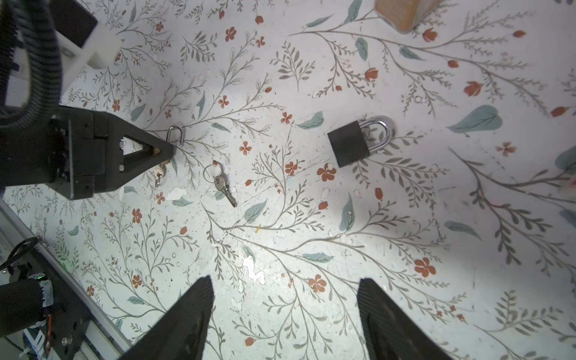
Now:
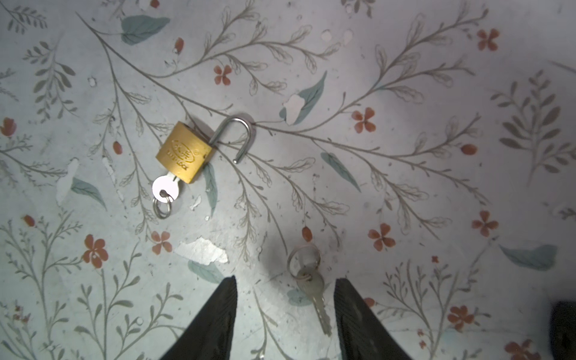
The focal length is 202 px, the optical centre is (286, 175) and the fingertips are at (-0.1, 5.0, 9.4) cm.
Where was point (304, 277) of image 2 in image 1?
[216, 181]
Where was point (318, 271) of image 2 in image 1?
[222, 176]
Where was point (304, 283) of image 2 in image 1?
[217, 184]
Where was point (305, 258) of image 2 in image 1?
[216, 174]
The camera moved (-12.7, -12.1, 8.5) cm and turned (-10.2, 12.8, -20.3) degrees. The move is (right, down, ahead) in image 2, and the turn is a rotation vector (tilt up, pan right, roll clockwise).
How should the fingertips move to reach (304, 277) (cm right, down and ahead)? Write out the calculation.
In image 1: (216, 181)
Lens distortion: small
With the camera's turn undone = (216, 181) rotated by (10.2, -12.8, 20.3) degrees = (168, 107)
Parallax in y = 107 - 277 = -170 px
Pixels from centre = 107 - 175 = -68 px
Depth = (focal length * move down - pixels from centre * move ahead) / parallax = (202 * (-12.1) - (-68) * 8.5) / (-170) = (-2444.2 - (-578)) / (-170) = -1866.2 / (-170) = 11.0 cm
Right of the camera ≈ 1.0 cm
Down from the camera ≈ 5.2 cm
Offset = (right, down, depth) - fingertips = (1.0, 5.2, 11.0) - (-0.1, 5.0, 9.4) = (1.1, 0.2, 1.6) cm
If I closed now, would that point be between the fingertips? maybe
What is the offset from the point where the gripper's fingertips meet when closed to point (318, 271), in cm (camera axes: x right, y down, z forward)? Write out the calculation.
In image 1: (222, 176)
Lens distortion: small
With the camera's turn undone = (222, 176) rotated by (10.2, -12.8, 20.3) degrees = (177, 104)
Parallax in y = 104 - 271 = -167 px
Pixels from centre = 104 - 175 = -71 px
Depth = (focal length * move down - pixels from centre * move ahead) / parallax = (202 * (-12.1) - (-71) * 8.5) / (-167) = (-2444.2 - (-603.5)) / (-167) = -1840.7 / (-167) = 11.0 cm
Right of the camera ≈ 1.7 cm
Down from the camera ≈ 4.9 cm
Offset = (right, down, depth) - fingertips = (1.7, 4.9, 11.0) - (-0.1, 5.0, 9.4) = (1.8, -0.1, 1.6) cm
If I closed now, would that point be between the fingertips? maybe
